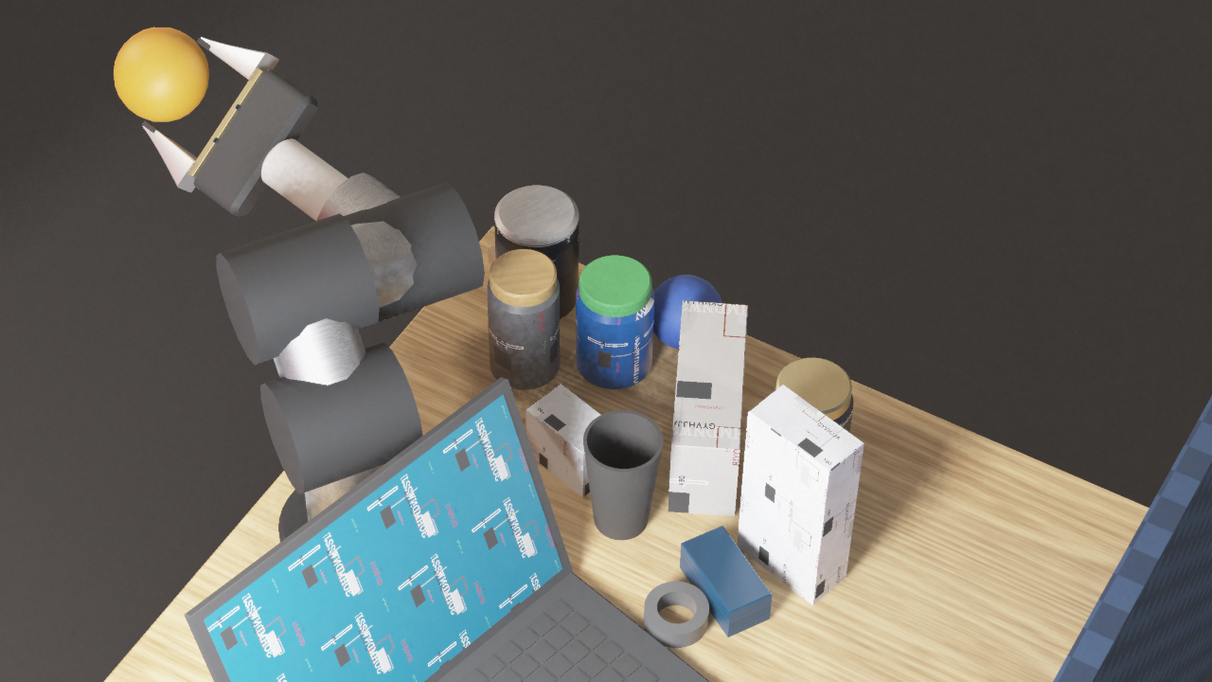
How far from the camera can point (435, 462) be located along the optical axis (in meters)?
1.974

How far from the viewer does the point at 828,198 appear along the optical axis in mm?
3504

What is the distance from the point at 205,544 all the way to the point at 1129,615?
1.748m

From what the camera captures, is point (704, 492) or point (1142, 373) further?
point (1142, 373)

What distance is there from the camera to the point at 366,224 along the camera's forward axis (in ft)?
6.777

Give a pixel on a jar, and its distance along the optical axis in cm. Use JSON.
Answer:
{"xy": [614, 322], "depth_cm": 218.5}

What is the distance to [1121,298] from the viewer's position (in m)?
3.386

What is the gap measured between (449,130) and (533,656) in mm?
1635

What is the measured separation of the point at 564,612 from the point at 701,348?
0.258 meters

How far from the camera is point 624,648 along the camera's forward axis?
2058 mm

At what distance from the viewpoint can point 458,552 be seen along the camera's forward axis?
201.5 centimetres

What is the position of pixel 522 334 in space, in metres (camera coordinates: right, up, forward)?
(-0.071, 0.005, 2.192)

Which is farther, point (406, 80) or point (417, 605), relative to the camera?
point (406, 80)

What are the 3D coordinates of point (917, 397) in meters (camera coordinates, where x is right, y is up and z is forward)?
(0.397, -0.072, 3.268)

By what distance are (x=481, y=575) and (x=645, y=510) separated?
0.163 meters

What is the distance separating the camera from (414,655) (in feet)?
6.593

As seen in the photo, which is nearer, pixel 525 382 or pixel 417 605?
pixel 417 605

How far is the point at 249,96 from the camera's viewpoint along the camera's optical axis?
7.105ft
